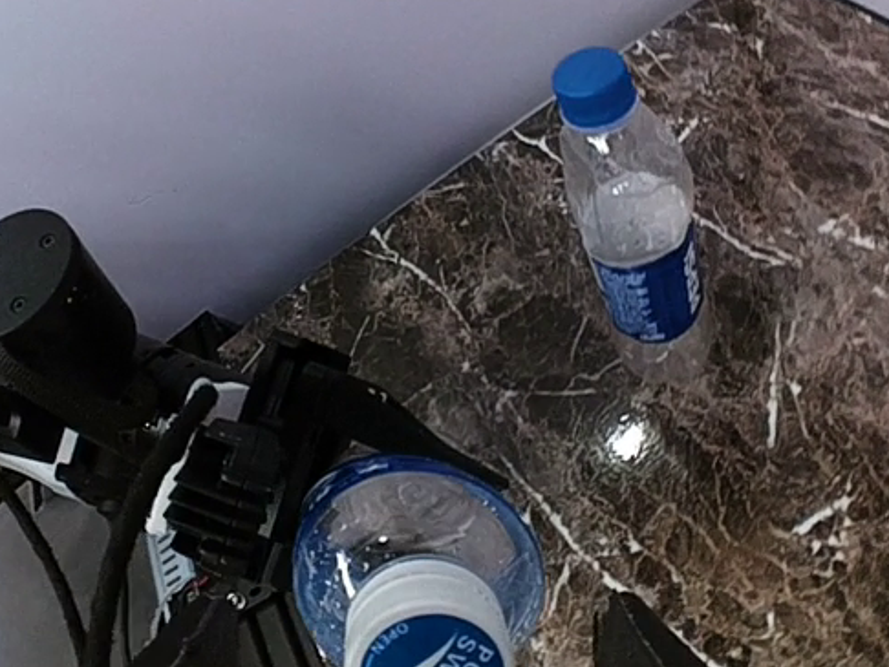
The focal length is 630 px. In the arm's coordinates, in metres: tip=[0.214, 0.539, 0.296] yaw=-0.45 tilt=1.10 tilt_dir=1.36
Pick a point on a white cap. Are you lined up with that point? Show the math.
White cap: pixel (427, 645)
Spot straight below the gripper: (418, 627)
Offset right in the image ≈ 0.000 m
Offset up in the image ≈ -0.003 m
Image right, in the arm's axes = (cos(yaw), sin(yaw)) = (cos(-0.45), sin(-0.45)) = (0.900, -0.435)
Image up, in the arm's axes = (-sin(yaw), cos(yaw)) = (0.435, 0.900)
Move = offset right · image right + offset up · image up = 0.000 · (0.900, -0.435) + (-0.003) · (0.435, 0.900) = (-0.001, -0.003) m
Target = tip + move = (0.214, 0.539) + (-0.001, -0.003) = (0.213, 0.536) m
Distance to move = √((-0.001)² + (-0.003)²) = 0.003 m
Lined up (within 0.02 m)? 0.003 < 0.02, so yes
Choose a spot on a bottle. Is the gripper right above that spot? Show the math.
Bottle: pixel (419, 565)
Spot straight below the gripper: (418, 627)
Offset right in the image ≈ -0.004 m
Offset up in the image ≈ 0.013 m
Image right, in the arm's axes = (cos(yaw), sin(yaw)) = (cos(-0.45), sin(-0.45)) = (0.900, -0.435)
Image up, in the arm's axes = (-sin(yaw), cos(yaw)) = (0.435, 0.900)
Move = offset right · image right + offset up · image up = -0.004 · (0.900, -0.435) + 0.013 · (0.435, 0.900) = (0.002, 0.013) m
Target = tip + move = (0.214, 0.539) + (0.002, 0.013) = (0.216, 0.552) m
Distance to move = √(0.002² + 0.013²) = 0.013 m
Lined up (within 0.02 m)? 0.013 < 0.02, so yes
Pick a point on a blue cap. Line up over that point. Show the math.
Blue cap: pixel (593, 88)
Spot straight below the gripper: (418, 627)
Offset right in the image ≈ 0.048 m
Offset up in the image ≈ 0.174 m
Image right, in the arm's axes = (cos(yaw), sin(yaw)) = (cos(-0.45), sin(-0.45)) = (0.900, -0.435)
Image up, in the arm's axes = (-sin(yaw), cos(yaw)) = (0.435, 0.900)
Move = offset right · image right + offset up · image up = 0.048 · (0.900, -0.435) + 0.174 · (0.435, 0.900) = (0.119, 0.136) m
Target = tip + move = (0.214, 0.539) + (0.119, 0.136) = (0.333, 0.675) m
Distance to move = √(0.119² + 0.136²) = 0.181 m
Lined up already (within 0.02 m)? 0.181 ≥ 0.02, so no
